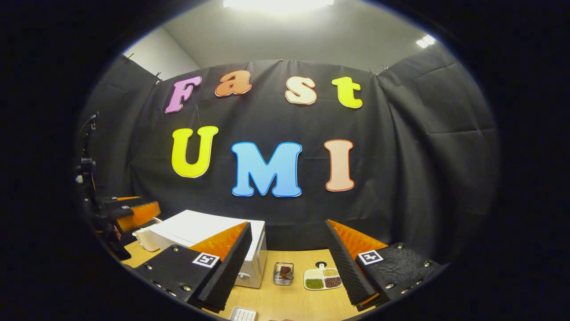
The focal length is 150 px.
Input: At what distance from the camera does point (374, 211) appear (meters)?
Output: It's about 0.655 meters away.
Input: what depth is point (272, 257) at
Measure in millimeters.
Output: 537 millimeters or so.
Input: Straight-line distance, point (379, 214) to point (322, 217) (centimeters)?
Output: I get 36.4 centimeters.
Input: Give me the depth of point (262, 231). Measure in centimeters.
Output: 50.3 centimeters, roughly.
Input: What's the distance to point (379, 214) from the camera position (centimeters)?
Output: Around 64.9 centimeters.
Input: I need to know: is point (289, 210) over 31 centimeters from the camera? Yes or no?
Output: Yes.
